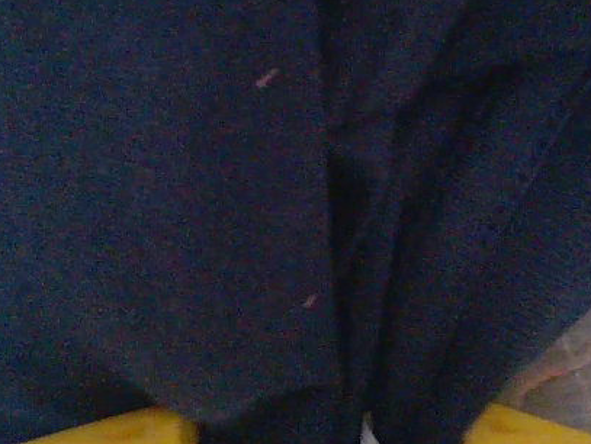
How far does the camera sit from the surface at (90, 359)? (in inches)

Approximately 3.2 in.

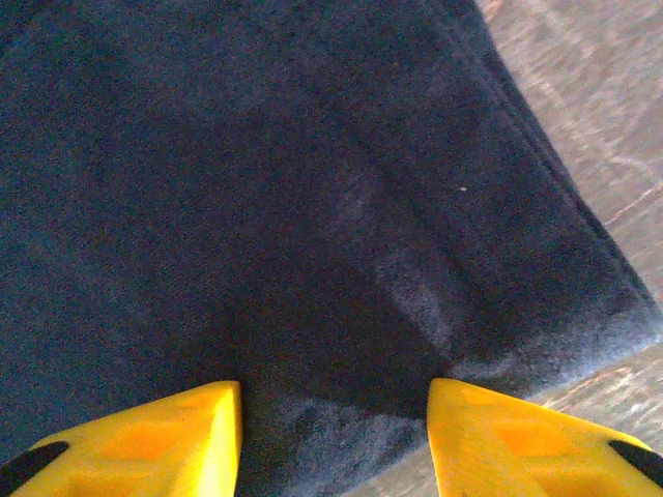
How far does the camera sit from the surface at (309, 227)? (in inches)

Approximately 3.3 in.

